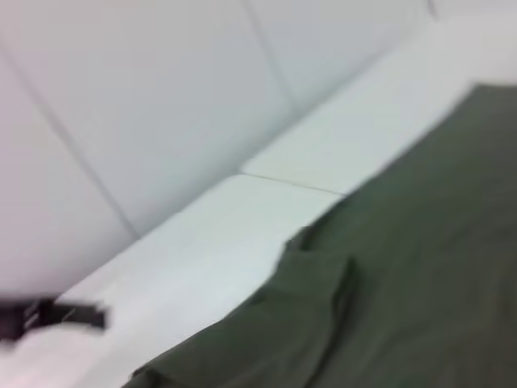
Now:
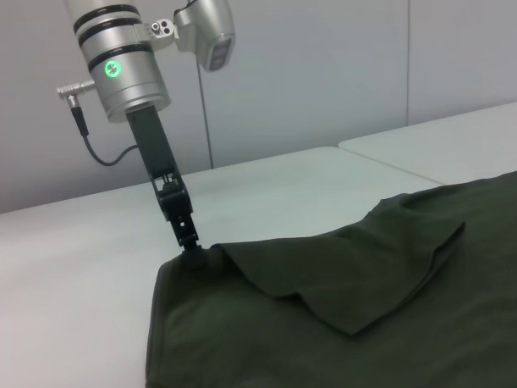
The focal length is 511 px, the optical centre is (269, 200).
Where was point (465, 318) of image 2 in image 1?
[368, 368]
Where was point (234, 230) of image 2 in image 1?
[162, 322]
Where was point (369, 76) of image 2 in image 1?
[246, 95]
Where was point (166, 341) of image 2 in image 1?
out of view
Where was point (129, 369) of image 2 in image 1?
out of view
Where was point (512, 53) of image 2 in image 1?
[370, 18]
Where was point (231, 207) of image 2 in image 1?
[155, 292]
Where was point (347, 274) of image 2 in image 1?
[265, 349]
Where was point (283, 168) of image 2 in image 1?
[195, 221]
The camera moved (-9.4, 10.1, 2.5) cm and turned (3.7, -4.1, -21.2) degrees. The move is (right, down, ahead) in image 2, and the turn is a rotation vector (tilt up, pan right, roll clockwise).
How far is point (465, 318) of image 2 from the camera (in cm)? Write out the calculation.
In image 1: (368, 368)
Lens distortion: small
Without the rotation = (368, 368) rotated by (-3.7, 4.1, 21.2) degrees = (332, 440)
Parallax in x = 332 - 465 = -133 px
Pixels from centre = 332 - 269 = 63 px
Depth = (focal length * move right - pixels from centre * move ahead) / parallax = (511 * (-9.4) - 63 * 2.5) / (-133) = (-4803.4 - 157.5) / (-133) = -4960.9 / (-133) = 37.3 cm
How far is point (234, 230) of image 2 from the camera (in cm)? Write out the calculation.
In image 1: (162, 322)
Lens distortion: small
Without the rotation = (162, 322) rotated by (-3.7, 4.1, 21.2) degrees = (155, 314)
Parallax in y = 314 - 230 = 84 px
Pixels from centre = 314 - 200 = 114 px
Depth = (focal length * move down - pixels from centre * move ahead) / parallax = (511 * 10.1 - 114 * 2.5) / 84 = (5161.1 - 285) / 84 = 4876.1 / 84 = 58.0 cm
